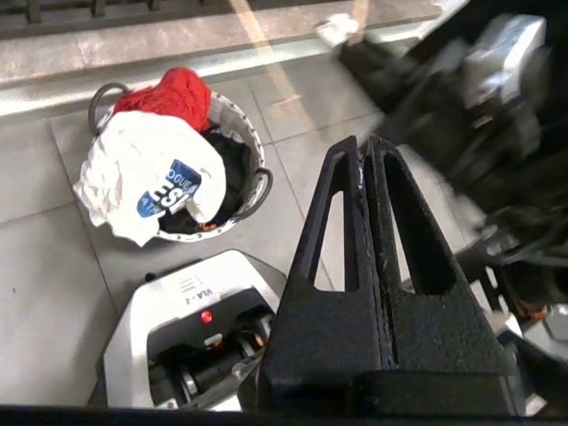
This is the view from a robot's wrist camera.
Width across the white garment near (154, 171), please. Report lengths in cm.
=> 28.4 cm wide.
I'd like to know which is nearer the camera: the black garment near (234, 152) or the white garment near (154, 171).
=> The nearer one is the white garment.
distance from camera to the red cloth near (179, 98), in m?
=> 1.055 m or so.
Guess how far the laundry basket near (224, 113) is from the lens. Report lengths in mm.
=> Its depth is about 1167 mm.
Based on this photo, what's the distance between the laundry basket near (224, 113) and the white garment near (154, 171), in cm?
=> Estimated: 29.9 cm.
